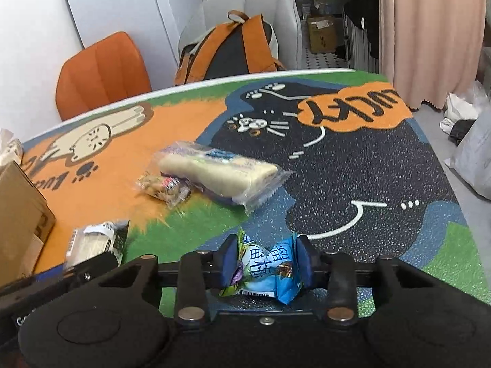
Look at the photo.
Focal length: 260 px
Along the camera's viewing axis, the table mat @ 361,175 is 22 cm out.
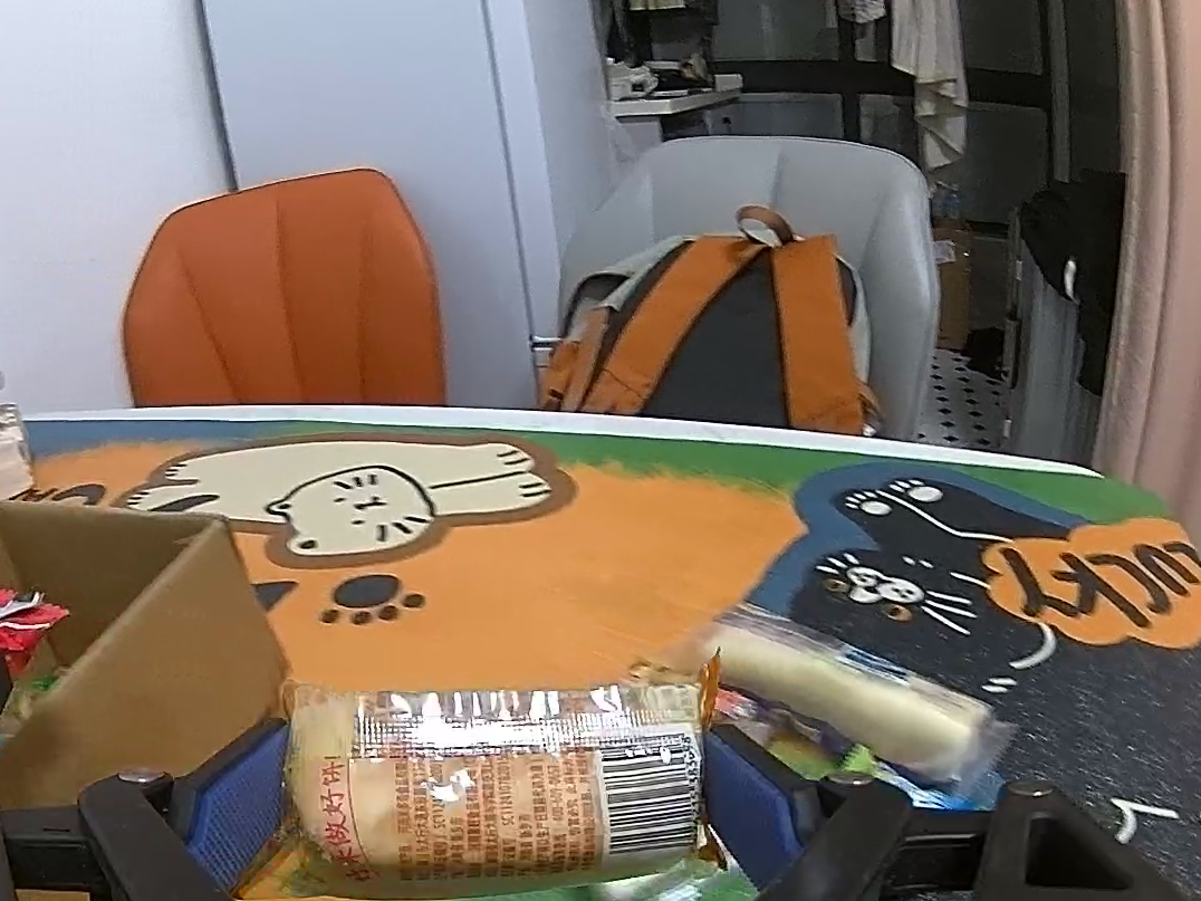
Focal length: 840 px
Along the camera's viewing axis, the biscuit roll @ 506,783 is 12 cm out.
